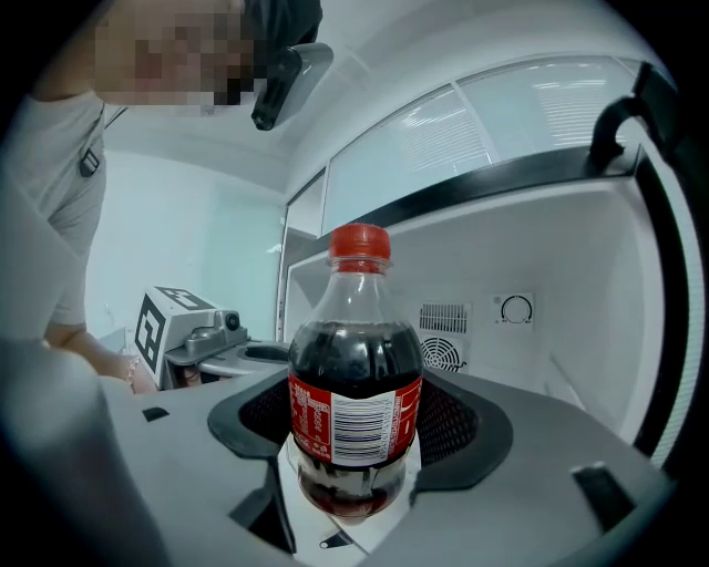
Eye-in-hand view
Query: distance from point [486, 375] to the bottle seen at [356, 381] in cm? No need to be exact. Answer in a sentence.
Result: distance from point [486, 375] to the bottle seen at [356, 381] is roughly 26 centimetres
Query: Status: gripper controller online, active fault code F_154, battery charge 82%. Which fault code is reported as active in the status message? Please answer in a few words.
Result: Fault code F_154
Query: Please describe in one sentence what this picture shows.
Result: A partly filled plastic bottle of dark liquid stands at a grey gripper in front of an open white compartment, while a person with a blurred face leans in at the left beside another device.
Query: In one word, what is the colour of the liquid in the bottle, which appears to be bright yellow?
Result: Dark
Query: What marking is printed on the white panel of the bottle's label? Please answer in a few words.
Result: A barcode of dark lines
